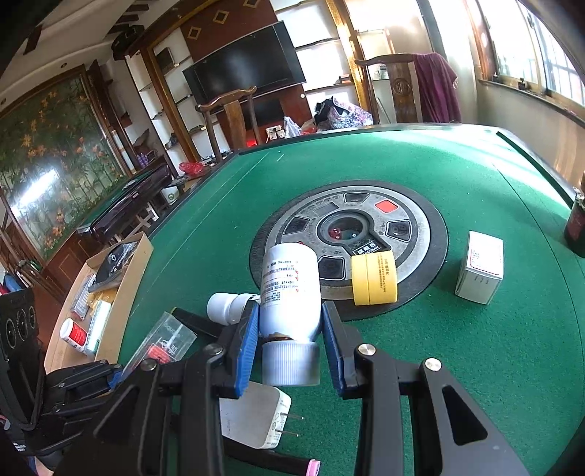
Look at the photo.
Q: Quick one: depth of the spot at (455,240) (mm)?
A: around 188 mm
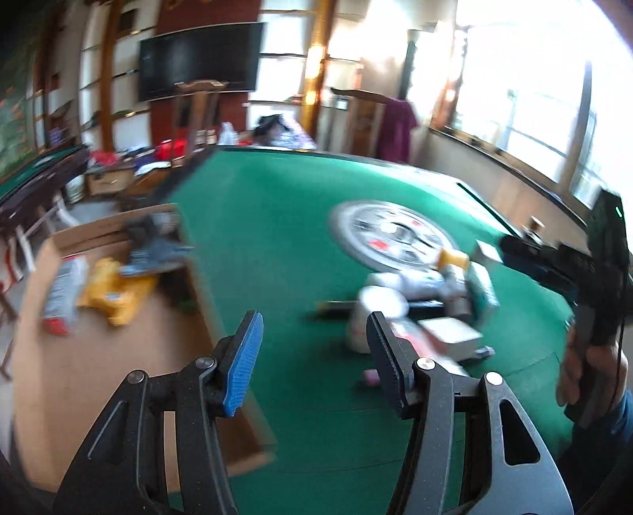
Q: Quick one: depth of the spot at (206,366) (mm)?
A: around 71 mm
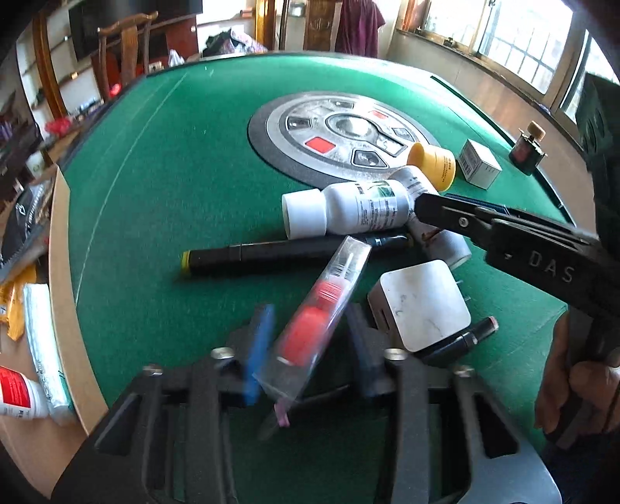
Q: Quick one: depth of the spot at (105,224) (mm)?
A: around 153 mm
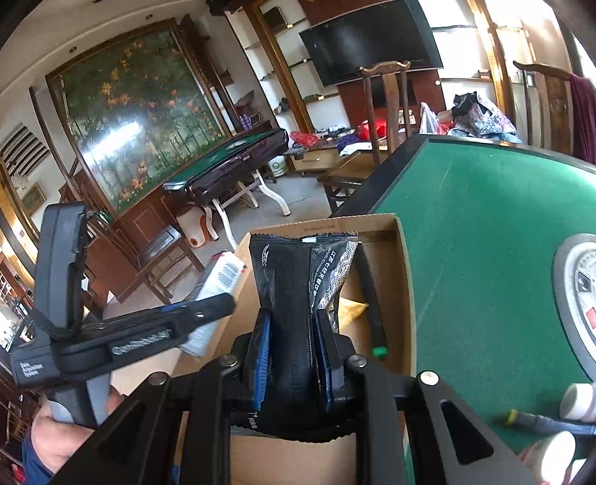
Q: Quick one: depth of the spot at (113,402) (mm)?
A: around 92 mm
